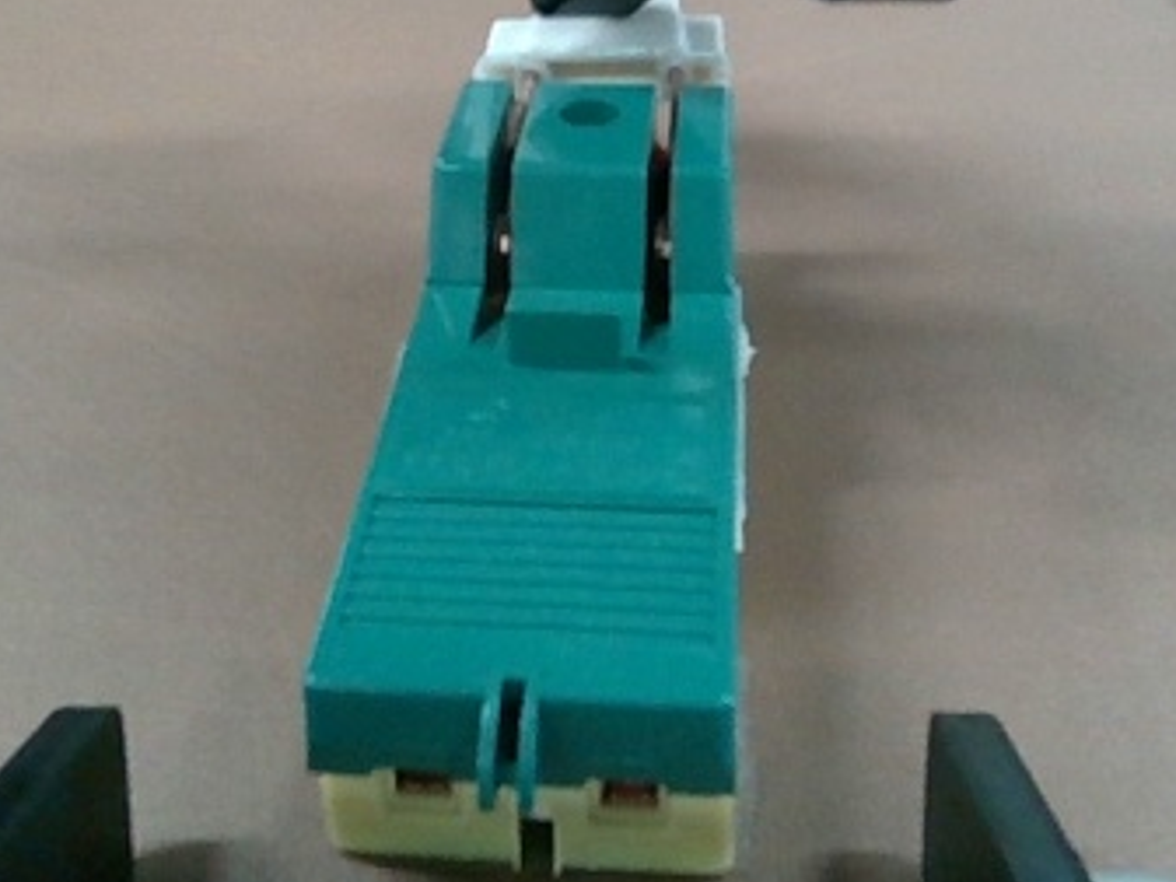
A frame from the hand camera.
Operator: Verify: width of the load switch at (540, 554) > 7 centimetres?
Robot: No.
